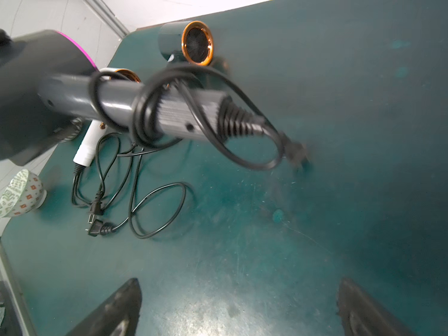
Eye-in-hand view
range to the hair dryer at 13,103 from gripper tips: 21.5 cm.
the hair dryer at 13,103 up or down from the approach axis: Up.
